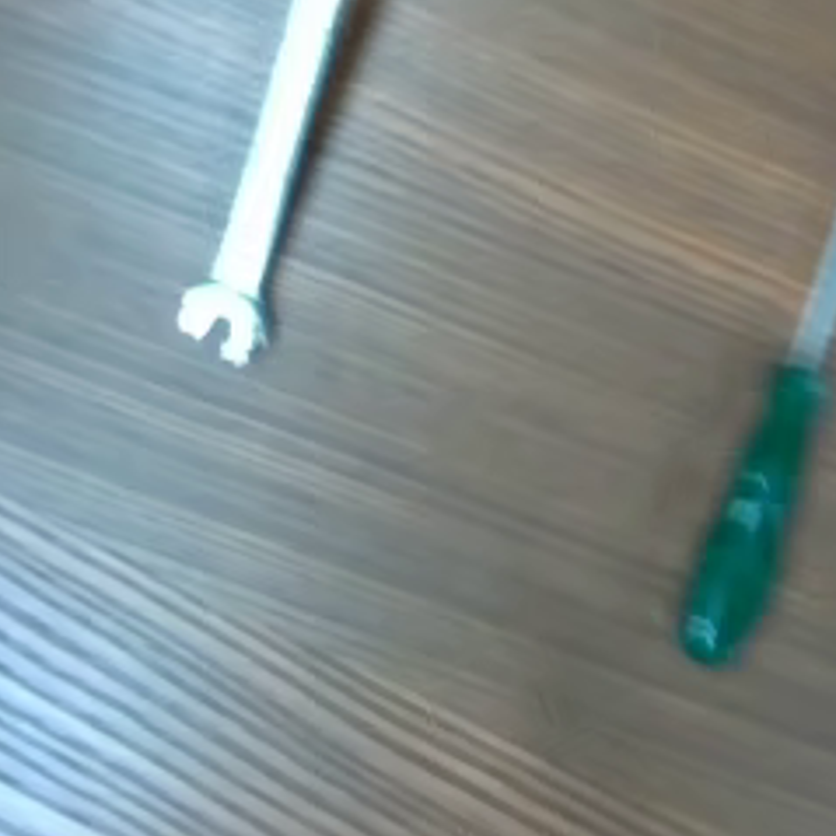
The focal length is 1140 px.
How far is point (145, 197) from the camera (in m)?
0.287
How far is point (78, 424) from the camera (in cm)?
29.2
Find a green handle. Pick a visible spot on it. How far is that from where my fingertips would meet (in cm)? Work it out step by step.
Where the fingertips would meet: pixel (418, 755), depth ≈ 9.5 cm
Green handle: pixel (743, 557), depth ≈ 26.2 cm
Ahead = object depth − fingertip depth = 26.2 − 9.5 = 16.7 cm
Right of the fingertips ≈ 7.3 cm
Down from the fingertips ≈ 1.3 cm
Total distance = √(ahead² + right² + down²) = √(16.7² + 7.3² + 1.3²) = 18.3 cm
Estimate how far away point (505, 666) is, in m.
0.286
